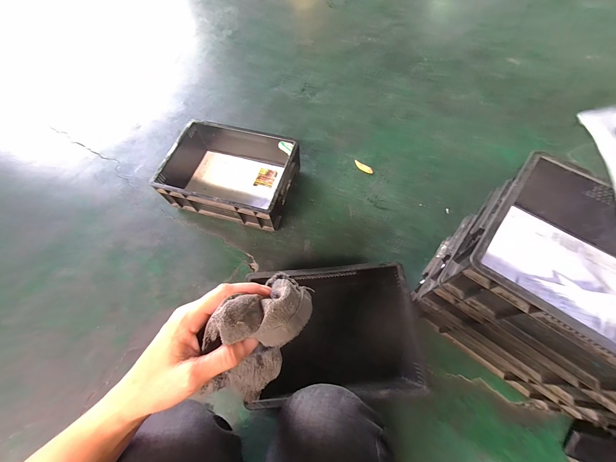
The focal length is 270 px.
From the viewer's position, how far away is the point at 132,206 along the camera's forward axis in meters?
0.810

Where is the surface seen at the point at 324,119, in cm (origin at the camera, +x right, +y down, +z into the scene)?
(6.1, -40.6, 96.9)

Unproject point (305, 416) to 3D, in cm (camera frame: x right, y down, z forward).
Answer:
(-0.2, 19.0, 27.3)

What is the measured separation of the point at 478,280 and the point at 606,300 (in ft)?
0.668

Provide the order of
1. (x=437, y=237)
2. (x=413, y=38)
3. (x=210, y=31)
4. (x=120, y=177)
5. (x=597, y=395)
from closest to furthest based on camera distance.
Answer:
(x=597, y=395), (x=437, y=237), (x=120, y=177), (x=413, y=38), (x=210, y=31)

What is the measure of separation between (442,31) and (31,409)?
6.354ft

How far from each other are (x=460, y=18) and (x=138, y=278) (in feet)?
5.912

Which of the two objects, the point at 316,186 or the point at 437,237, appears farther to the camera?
the point at 316,186

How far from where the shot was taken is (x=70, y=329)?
67.0cm

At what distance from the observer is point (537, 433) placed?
53.0 centimetres

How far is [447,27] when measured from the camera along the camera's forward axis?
1284 millimetres

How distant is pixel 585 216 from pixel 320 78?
94.5 centimetres

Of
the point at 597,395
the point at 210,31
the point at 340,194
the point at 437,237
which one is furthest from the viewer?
the point at 210,31

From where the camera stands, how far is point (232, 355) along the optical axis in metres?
0.214

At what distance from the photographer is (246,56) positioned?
116.9 centimetres

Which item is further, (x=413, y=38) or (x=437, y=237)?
(x=413, y=38)

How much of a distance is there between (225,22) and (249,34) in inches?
8.05

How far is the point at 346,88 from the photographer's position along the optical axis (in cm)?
102.7

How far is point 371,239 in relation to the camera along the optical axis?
0.740 meters

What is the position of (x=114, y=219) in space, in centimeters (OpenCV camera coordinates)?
(-58.0, -3.5, 79.6)

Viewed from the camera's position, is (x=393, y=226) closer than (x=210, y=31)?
Yes

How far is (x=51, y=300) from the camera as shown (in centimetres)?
69.8

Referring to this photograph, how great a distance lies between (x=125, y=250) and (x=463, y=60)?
55.40 inches
